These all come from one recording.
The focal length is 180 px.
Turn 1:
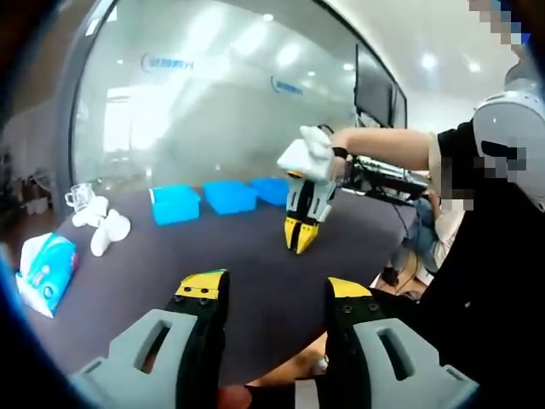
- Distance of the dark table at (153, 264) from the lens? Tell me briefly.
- 21.9 centimeters, roughly.
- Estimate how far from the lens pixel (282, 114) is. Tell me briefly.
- Roughly 91.0 centimeters from the viewpoint.
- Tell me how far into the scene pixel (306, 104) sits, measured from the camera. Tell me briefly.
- It's 99.5 centimeters away.
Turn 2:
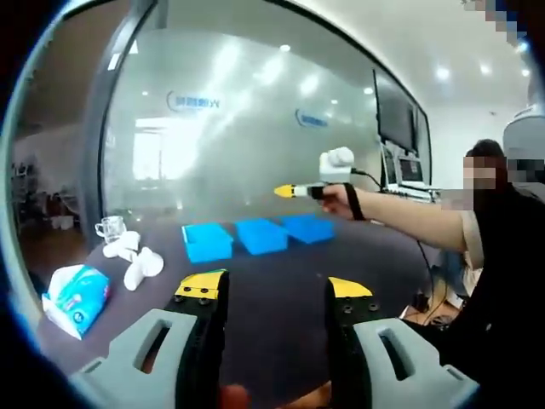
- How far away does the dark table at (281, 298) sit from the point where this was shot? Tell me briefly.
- 27.6 centimeters from the camera.
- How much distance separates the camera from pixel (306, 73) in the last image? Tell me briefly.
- 88.9 centimeters.
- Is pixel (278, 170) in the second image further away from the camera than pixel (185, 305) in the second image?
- Yep.
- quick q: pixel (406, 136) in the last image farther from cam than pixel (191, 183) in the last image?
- Yep.
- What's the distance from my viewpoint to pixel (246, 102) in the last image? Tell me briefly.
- I'd estimate 74.4 centimeters.
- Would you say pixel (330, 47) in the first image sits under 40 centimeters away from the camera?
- Nope.
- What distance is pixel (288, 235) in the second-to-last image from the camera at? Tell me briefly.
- 31.8 centimeters or so.
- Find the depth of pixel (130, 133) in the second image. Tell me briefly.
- About 50.5 centimeters from the camera.
